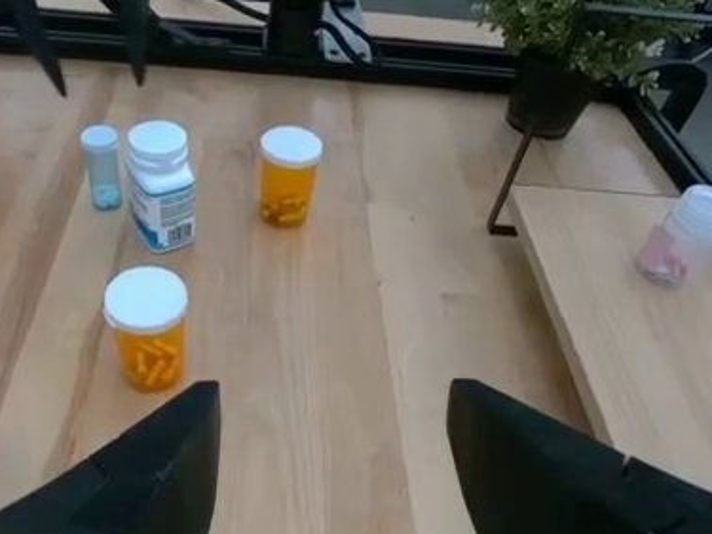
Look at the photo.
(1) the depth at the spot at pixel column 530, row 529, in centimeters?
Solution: 8.0
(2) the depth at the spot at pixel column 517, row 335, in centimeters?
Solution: 44.3
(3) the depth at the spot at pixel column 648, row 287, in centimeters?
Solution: 43.2
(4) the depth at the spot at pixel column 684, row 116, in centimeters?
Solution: 74.8
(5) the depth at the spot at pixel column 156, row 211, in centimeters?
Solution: 41.1
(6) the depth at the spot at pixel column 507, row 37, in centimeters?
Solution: 55.7
